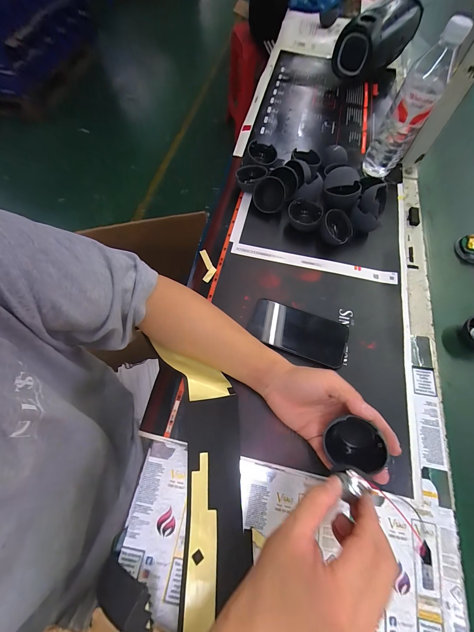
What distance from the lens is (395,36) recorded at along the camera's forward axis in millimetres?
635

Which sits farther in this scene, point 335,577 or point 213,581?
point 213,581

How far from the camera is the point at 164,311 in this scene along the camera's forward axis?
34.7 centimetres

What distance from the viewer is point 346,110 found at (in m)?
0.64

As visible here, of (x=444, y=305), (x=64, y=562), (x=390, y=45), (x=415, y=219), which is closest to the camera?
(x=64, y=562)

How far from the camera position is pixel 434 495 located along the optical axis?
309mm

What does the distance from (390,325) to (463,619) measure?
12.93 inches

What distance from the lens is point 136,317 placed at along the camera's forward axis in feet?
1.15

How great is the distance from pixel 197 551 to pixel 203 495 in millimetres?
51

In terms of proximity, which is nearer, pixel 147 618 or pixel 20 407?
pixel 20 407

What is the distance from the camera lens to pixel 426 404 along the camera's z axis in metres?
0.35

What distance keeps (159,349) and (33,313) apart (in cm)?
17.1

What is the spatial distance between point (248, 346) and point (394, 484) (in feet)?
0.81

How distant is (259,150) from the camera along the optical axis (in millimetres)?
534

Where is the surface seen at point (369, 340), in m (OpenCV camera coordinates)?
(0.205, 0.037, 0.393)

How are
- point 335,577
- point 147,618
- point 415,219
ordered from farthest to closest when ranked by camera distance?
1. point 415,219
2. point 147,618
3. point 335,577

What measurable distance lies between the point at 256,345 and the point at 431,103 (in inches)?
19.68

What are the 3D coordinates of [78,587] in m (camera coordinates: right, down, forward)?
(-0.207, 0.356, 0.351)

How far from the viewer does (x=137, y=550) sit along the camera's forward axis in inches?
11.72

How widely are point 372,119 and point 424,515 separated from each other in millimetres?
823

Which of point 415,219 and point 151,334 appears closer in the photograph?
point 151,334

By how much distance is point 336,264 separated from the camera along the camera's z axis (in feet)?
1.47

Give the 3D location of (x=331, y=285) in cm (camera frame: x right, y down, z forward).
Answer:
(16.2, -5.2, 43.3)
